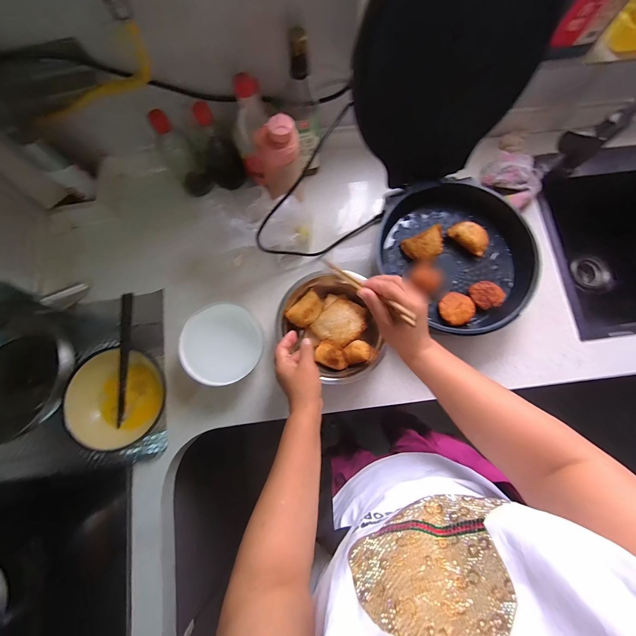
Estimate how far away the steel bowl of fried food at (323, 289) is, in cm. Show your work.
Edges: (289, 288), (373, 369)
Real size ~ 23.1 cm
Apparent size = sqrt((373 - 289)**2 + (369 - 288)**2) = 117 px
Focal length ~ 280 px
Depth = focal length * real size / apparent size = 280 * 23.1 / 117 = 55.3 cm
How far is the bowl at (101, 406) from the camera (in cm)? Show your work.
Edges: (113, 347), (113, 451)
Real size ~ 19.8 cm
Apparent size = 451 - 347 = 104 px
Depth = focal length * real size / apparent size = 280 * 19.8 / 104 = 53.3 cm
